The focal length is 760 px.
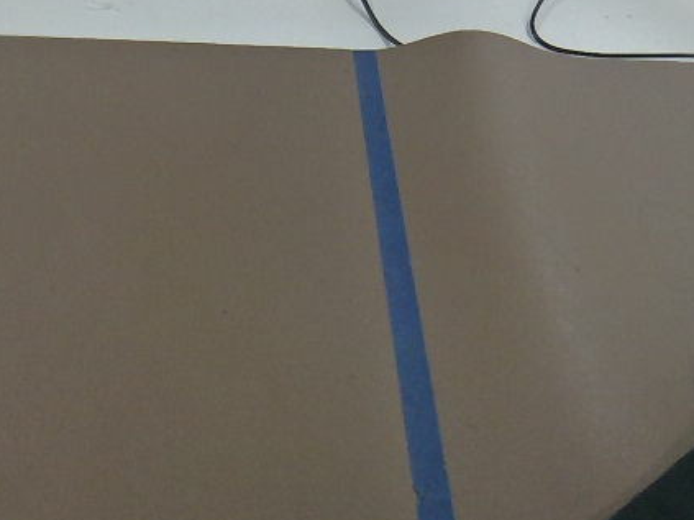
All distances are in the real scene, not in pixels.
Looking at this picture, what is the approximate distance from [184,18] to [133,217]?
31.5cm

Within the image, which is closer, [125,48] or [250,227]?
[250,227]

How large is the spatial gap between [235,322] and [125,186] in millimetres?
74

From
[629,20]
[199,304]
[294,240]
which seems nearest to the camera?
[199,304]

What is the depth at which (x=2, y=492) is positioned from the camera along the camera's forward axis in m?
0.20

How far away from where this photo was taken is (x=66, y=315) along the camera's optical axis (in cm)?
24.0

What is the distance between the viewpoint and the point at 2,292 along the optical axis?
0.24 meters

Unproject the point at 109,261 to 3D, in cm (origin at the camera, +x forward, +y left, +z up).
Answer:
(25.6, 7.9, -0.1)

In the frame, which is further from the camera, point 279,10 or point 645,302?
point 279,10

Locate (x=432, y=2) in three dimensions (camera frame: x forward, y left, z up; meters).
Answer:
(0.591, -0.065, 0.197)

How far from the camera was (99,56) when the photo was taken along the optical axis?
0.33 metres

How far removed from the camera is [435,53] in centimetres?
34.6

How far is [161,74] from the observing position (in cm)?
32.5

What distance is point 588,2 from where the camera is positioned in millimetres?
612

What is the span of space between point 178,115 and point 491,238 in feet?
0.44

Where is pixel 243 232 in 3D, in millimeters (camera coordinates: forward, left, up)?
(270, 36, 10)

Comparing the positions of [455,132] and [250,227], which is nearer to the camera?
[250,227]

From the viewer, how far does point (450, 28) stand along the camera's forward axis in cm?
57.0

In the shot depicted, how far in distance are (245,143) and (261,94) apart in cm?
3.2

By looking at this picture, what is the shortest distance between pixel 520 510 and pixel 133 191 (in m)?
0.17

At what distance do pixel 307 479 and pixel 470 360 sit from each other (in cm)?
6.5

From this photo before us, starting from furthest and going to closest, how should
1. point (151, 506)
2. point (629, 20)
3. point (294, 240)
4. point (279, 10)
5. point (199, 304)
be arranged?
point (629, 20), point (279, 10), point (294, 240), point (199, 304), point (151, 506)

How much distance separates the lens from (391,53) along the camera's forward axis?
0.35 metres
